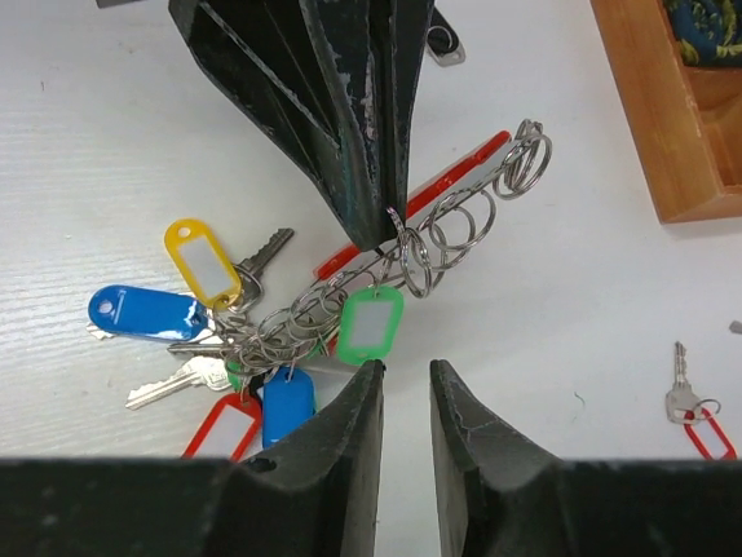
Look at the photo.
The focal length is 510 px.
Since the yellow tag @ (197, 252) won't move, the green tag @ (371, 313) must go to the left in the image to meet it.
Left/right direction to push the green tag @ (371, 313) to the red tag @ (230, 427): left.
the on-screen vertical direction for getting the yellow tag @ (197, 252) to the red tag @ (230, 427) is down
